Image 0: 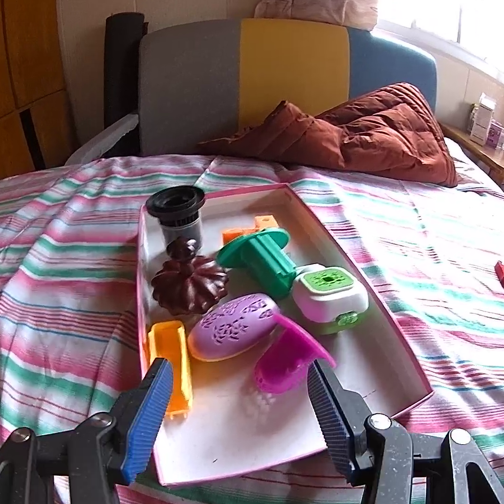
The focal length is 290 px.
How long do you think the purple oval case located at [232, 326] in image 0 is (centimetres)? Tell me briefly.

7.3 cm.

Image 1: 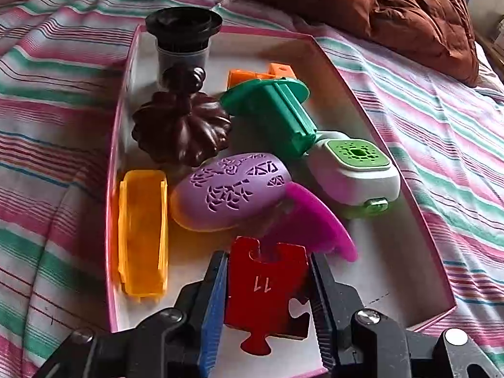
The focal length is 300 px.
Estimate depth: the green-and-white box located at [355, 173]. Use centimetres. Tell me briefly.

It's about 16.3 cm away.

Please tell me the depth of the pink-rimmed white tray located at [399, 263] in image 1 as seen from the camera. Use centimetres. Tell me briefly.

Maybe 18.8 cm.

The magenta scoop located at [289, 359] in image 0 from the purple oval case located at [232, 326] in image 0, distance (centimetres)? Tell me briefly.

Around 4.8 cm, point to point.

